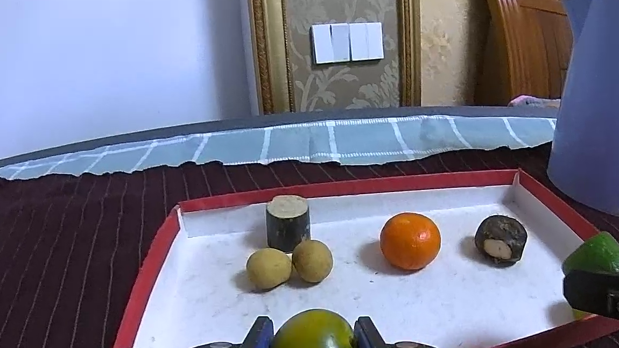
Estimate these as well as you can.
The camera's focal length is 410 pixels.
Please compute the straight-line distance between the orange at pixel [408, 237] and the blue kettle at pixel [617, 142]. Give it in inches. -> Around 10 in.
How far into the scene is the orange at pixel [408, 237], counting from the camera in inches? -> The camera is 11 in from the orange at pixel [408, 237].
Is the breadth of the orange at pixel [408, 237] smaller than 3 in? -> yes
